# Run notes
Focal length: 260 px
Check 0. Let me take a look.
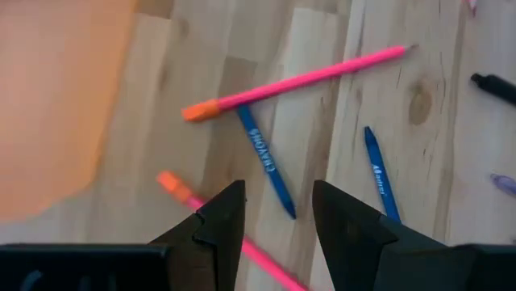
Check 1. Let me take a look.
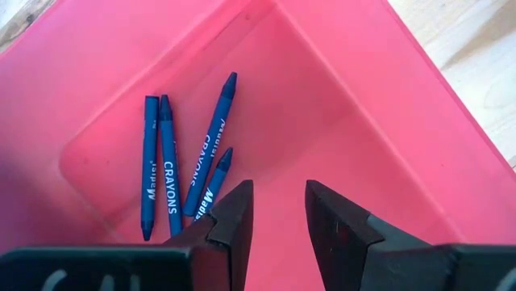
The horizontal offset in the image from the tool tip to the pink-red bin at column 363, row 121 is 0.05 m right.
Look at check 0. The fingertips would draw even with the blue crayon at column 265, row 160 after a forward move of 0.07 m.
